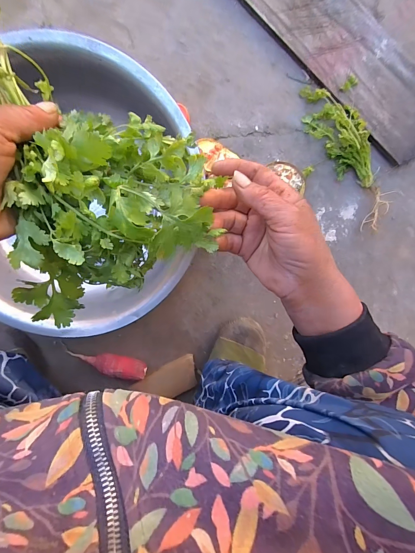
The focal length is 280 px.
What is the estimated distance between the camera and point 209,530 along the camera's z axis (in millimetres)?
124

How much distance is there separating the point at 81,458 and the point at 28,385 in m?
0.32

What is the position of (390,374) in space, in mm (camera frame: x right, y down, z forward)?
(155, 84, 240)

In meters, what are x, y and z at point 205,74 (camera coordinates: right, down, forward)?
(-0.004, -0.300, 0.418)

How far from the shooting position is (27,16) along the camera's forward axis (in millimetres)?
410

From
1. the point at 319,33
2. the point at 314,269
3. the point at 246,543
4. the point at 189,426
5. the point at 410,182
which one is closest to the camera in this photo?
the point at 246,543

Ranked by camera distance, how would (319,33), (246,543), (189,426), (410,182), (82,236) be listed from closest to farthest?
(246,543)
(189,426)
(82,236)
(319,33)
(410,182)

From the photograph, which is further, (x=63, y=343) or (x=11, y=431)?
(x=63, y=343)

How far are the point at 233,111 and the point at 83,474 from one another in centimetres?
45.8

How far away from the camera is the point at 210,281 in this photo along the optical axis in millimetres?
462

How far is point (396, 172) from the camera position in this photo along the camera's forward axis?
0.45 meters

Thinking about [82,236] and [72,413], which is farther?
[82,236]

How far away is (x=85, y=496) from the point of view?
14.1 cm

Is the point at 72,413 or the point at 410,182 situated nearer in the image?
the point at 72,413

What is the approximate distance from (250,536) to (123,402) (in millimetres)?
88

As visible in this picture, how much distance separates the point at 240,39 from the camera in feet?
1.36

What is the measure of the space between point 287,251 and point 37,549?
22.4 cm

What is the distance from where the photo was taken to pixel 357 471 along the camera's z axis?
0.391 feet

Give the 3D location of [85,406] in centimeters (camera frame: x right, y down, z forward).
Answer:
(-7.2, 7.7, 16.6)

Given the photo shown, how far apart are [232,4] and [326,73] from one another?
0.17 meters

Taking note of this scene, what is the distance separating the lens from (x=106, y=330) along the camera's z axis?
0.36 meters

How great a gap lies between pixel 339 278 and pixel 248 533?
0.625 feet

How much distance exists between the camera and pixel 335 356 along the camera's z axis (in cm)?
25.8
